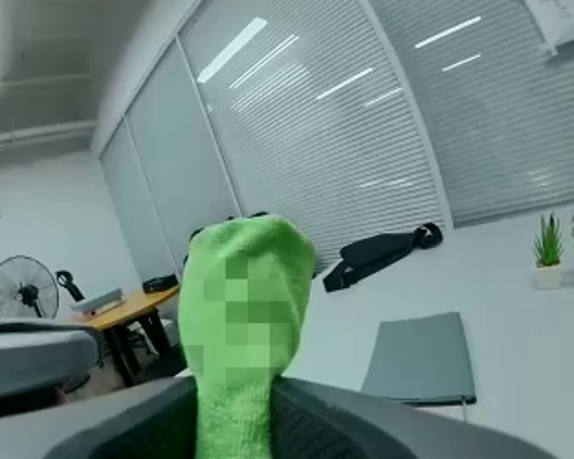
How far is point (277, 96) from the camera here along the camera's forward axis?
1309 mm

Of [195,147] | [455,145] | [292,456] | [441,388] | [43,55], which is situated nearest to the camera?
[292,456]

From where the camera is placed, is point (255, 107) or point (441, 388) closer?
point (441, 388)

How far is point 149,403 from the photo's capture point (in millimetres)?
72

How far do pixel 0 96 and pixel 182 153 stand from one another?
267.3 cm

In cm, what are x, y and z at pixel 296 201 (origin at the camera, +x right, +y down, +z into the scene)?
(4.9, -14.6, 142.8)

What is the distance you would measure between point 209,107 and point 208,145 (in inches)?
9.60

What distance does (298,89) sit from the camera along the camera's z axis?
1.23m

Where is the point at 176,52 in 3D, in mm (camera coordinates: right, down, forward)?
(-702, -1221, 1605)

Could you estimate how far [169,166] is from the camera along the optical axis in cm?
201.0

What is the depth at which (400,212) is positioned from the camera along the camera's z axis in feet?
3.73

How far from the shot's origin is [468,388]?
288 mm

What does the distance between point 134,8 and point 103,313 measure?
2.40 meters

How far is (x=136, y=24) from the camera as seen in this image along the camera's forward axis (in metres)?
1.74

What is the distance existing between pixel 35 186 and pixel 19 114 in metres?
0.90

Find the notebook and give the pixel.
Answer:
(420, 357)

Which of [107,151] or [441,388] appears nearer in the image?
[441,388]

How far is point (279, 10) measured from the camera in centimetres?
114.8
